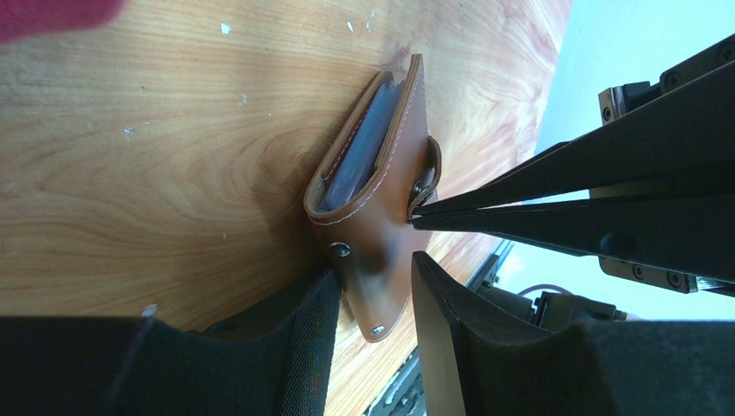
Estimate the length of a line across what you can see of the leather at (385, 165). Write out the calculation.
Actual size ≈ 8.4 cm
Endpoints: (342, 286), (422, 64)
Apparent size = √((422 − 342)² + (286 − 64)²) = 236 px
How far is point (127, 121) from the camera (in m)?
0.070
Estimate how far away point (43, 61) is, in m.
0.058
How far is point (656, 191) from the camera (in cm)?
10.0
